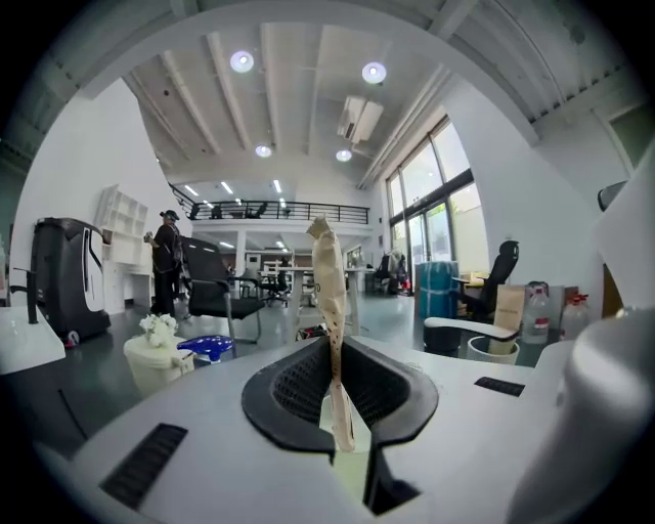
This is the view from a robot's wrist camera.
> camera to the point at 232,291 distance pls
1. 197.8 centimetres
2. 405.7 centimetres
2
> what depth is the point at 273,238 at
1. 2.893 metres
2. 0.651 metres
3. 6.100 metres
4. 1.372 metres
3
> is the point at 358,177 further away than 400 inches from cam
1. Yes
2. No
2
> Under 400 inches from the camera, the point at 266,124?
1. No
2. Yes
2
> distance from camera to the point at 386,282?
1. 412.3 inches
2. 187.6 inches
2
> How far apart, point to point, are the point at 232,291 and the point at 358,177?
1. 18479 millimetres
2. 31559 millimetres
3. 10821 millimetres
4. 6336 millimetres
4
